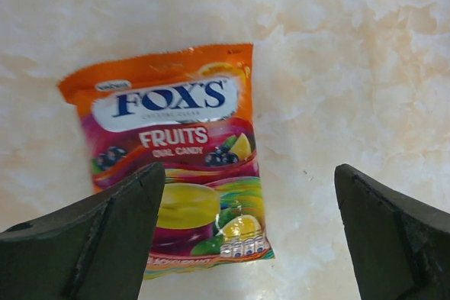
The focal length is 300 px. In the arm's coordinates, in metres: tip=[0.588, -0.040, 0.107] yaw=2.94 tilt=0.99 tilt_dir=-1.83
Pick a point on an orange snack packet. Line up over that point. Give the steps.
Orange snack packet: pixel (179, 141)
Going straight down, the gripper lands at: (243, 171)
Gap right in the image ~ -0.044 m
Gap up in the image ~ 0.020 m
Image right, in the arm's axes = (cos(yaw), sin(yaw)) = (cos(2.94), sin(2.94)) = (-0.980, 0.200)
Image up, in the arm's axes = (-sin(yaw), cos(yaw)) = (-0.200, -0.980)
Move = gap right * image right + gap up * image up = -0.044 * (-0.980, 0.200) + 0.020 * (-0.200, -0.980) = (0.039, -0.028) m
New position = tip + move = (0.588, -0.040) + (0.039, -0.028) = (0.627, -0.068) m
Length of the move = sqrt(0.039**2 + (-0.028)**2) = 0.048 m
Lined up before the move (within 0.02 m)? 0.048 >= 0.02, so no
